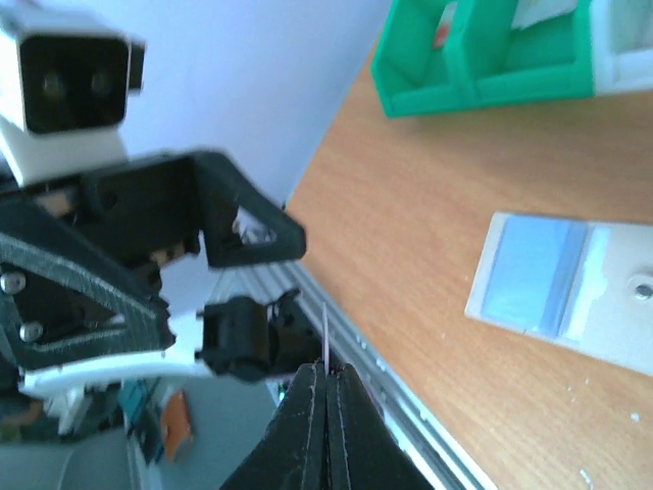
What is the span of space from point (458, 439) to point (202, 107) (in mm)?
569

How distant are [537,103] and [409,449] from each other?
36.1 cm

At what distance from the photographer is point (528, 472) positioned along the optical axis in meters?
0.31

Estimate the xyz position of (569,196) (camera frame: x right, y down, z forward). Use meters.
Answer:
(0.212, -0.039, 0.342)

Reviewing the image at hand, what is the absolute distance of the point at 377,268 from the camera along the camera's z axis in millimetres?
490

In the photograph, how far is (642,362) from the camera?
27.2 centimetres

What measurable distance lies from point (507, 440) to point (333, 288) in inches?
10.77

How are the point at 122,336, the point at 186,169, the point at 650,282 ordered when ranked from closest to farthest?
the point at 122,336 < the point at 186,169 < the point at 650,282

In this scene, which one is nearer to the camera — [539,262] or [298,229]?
[298,229]

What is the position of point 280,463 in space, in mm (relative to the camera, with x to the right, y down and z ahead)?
(-6, 30, 55)

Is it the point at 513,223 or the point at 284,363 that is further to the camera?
the point at 284,363

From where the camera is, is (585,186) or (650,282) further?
(585,186)

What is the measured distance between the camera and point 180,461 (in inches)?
27.57

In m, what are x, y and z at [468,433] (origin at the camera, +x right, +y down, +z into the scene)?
(0.128, 0.168, 0.349)

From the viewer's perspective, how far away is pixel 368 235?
1.698ft

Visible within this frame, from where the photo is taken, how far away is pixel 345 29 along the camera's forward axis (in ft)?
2.22

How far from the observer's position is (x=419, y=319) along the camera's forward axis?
42.2 cm

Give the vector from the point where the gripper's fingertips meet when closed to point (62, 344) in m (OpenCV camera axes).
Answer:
(-0.095, 0.003, 0.048)

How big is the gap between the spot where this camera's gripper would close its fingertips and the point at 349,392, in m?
0.02

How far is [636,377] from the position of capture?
27.5cm

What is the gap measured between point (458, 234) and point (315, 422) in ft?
1.24

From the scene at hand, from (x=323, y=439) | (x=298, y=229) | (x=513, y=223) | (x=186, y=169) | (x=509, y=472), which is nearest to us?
(x=323, y=439)

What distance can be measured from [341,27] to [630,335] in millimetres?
608

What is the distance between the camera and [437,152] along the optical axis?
0.47 m

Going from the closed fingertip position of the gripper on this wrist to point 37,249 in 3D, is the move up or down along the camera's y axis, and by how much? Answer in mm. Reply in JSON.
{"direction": "up", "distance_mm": 31}

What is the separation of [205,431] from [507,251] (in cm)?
56.5

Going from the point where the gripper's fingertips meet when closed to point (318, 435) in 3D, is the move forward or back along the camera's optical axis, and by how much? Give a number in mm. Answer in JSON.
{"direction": "back", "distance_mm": 30}
